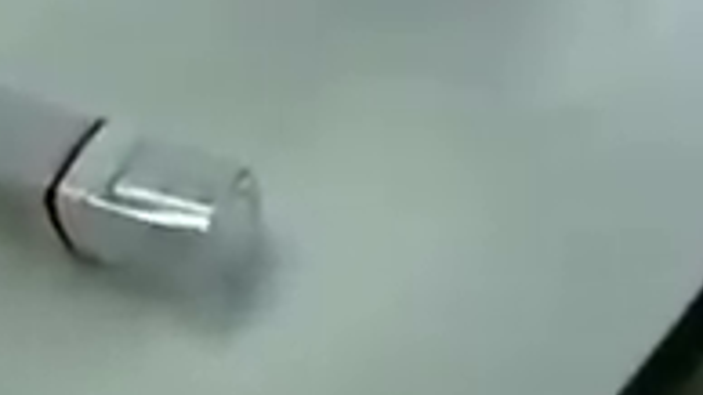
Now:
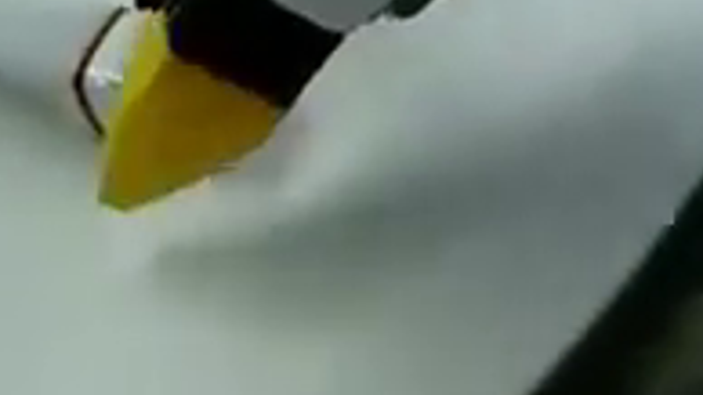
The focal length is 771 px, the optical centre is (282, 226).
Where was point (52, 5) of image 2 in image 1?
[28, 109]
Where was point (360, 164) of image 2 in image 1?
[328, 291]
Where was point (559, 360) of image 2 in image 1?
out of view
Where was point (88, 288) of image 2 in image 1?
out of view
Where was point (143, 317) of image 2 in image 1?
out of view
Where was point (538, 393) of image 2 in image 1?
out of view
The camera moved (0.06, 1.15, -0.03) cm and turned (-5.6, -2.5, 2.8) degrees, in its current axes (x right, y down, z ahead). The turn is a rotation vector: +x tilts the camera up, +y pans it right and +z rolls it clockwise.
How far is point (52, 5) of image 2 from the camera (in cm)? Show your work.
In image 1: (28, 109)
Lens distortion: too large to triangulate
Estimated depth ≈ 18.5 cm
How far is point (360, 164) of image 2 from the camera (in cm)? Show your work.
In image 1: (328, 291)
Lens distortion: small
Without the rotation = (328, 291) rotated by (5.6, 2.5, -2.8) degrees = (363, 212)
Disparity in y = 212 − 164 = 48 px
Pixels from centre = 212 − 226 = -14 px
Depth = (focal length × move down − pixels from centre × move ahead) / disparity = (771 × 1.15 − (-14) × (-0.03)) / 48 = (886.65 − 0.42) / 48 = 886.23 / 48 = 18.5 cm
